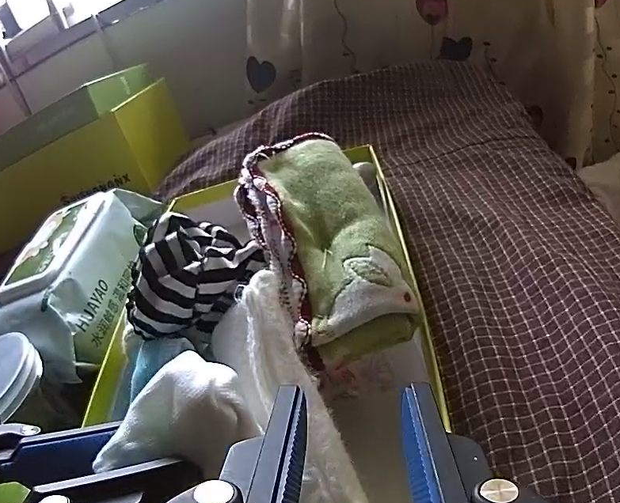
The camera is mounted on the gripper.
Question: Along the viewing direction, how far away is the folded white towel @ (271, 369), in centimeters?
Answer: 15.8 cm

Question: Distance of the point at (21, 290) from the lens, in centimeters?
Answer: 26.9 cm

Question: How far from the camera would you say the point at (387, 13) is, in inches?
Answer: 20.3 in

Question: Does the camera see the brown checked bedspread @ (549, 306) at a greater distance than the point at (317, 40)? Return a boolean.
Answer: false

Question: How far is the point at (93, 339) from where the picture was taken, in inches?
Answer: 10.3 in

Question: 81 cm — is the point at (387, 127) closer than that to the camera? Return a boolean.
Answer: true

